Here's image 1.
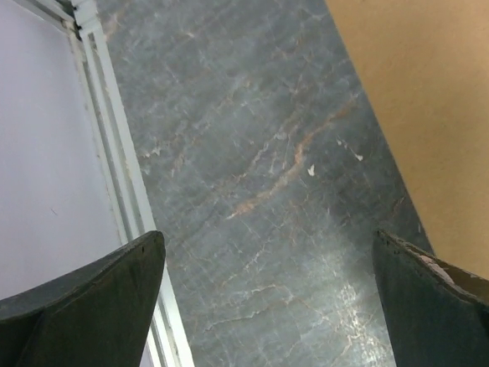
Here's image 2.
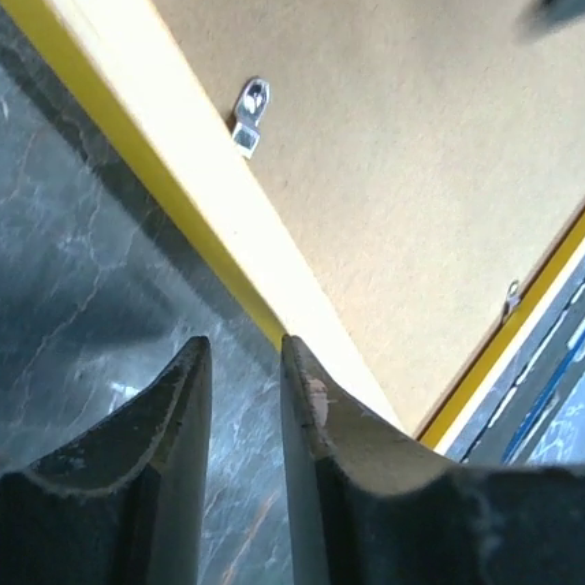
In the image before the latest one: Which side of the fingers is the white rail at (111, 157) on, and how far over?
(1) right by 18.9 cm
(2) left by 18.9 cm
2
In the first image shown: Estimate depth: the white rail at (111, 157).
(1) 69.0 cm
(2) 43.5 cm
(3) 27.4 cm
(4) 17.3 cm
2
